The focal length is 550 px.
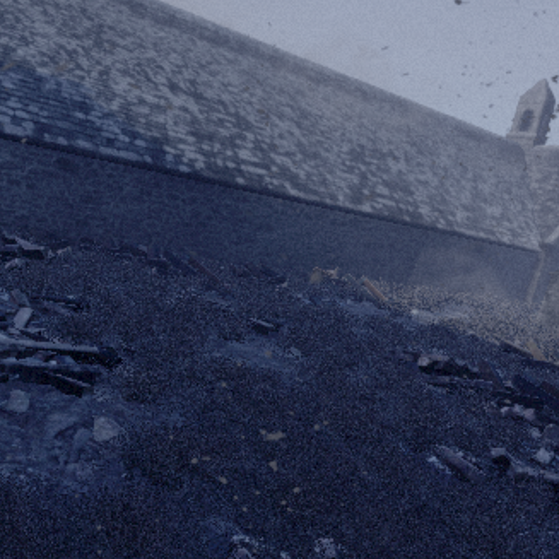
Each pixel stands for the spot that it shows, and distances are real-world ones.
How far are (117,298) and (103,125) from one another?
24.5ft

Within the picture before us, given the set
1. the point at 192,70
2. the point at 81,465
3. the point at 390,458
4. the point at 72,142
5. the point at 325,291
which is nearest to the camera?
the point at 81,465

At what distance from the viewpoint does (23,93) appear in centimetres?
1334

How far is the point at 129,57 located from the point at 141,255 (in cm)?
733

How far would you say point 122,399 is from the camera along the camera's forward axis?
20.5ft

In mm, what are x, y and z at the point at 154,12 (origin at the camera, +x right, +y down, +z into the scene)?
(-4787, -10150, 19960)

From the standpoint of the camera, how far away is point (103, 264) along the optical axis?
12.3 meters

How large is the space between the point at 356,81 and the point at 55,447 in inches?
1011

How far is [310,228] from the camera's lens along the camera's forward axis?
19.2 m

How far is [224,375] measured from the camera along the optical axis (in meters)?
7.11

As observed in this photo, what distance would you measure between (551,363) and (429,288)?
10.2 m

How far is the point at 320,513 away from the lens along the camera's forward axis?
176 inches

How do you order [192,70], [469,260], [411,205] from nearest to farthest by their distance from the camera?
1. [192,70]
2. [411,205]
3. [469,260]

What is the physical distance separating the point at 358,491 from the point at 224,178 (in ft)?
40.9

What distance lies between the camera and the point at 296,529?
172 inches

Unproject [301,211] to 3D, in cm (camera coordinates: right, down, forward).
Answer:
(64, -236, 1882)

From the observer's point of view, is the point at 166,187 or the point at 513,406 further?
the point at 166,187

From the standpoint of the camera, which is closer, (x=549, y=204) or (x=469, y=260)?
(x=469, y=260)

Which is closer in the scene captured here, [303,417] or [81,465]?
[81,465]

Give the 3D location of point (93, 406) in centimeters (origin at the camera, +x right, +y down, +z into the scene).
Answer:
(-207, 139, 585)

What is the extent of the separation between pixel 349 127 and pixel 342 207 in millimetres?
5969

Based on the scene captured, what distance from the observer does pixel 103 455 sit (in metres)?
4.97

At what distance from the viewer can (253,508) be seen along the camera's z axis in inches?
173
